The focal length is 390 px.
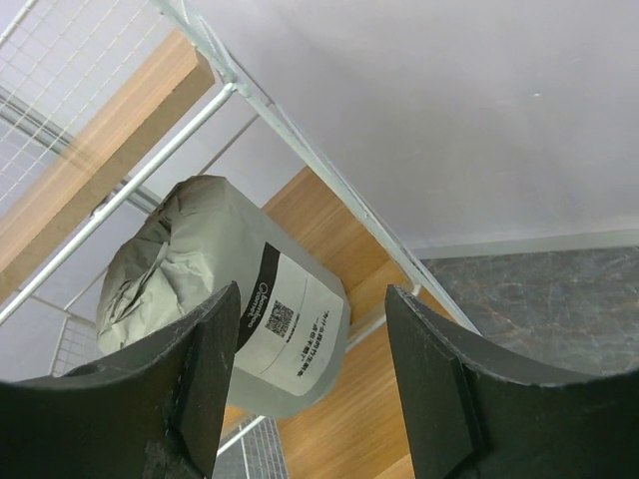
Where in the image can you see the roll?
[201,270]

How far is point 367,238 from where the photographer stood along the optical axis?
272 millimetres

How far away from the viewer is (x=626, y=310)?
373 mm

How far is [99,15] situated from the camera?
0.38 metres

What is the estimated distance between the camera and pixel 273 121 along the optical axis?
0.486 feet

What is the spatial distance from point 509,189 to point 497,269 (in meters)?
0.10

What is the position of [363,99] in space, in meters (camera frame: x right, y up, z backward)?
(0.046, 0.139, -0.385)

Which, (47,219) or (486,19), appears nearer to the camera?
(47,219)

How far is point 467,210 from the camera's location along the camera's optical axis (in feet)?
1.57

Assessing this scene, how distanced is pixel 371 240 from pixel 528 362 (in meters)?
0.19

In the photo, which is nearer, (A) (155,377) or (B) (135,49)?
(A) (155,377)

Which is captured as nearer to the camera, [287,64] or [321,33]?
[321,33]

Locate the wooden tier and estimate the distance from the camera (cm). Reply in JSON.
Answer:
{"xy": [329, 225], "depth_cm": 30.6}

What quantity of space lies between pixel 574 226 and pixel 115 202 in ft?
1.54

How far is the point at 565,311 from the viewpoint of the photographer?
404 mm

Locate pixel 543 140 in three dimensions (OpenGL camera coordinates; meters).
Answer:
(0.210, 0.093, -0.360)

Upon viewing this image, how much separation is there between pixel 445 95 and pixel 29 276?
34.0cm

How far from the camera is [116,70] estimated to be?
41.5 centimetres

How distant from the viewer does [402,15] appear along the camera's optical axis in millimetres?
301
